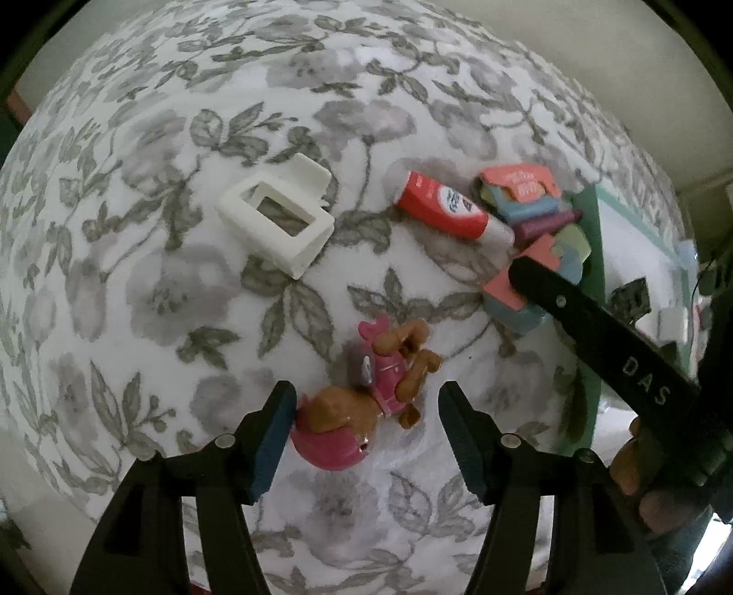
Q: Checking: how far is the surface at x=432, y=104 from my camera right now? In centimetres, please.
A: roughly 17.2 cm
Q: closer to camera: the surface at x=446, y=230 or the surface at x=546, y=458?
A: the surface at x=546, y=458
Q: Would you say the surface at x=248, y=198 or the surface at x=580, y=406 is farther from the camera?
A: the surface at x=580, y=406
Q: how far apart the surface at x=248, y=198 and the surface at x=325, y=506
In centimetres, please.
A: roughly 17.4 cm
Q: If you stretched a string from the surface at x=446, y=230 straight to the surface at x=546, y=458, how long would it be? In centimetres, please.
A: roughly 12.6 cm
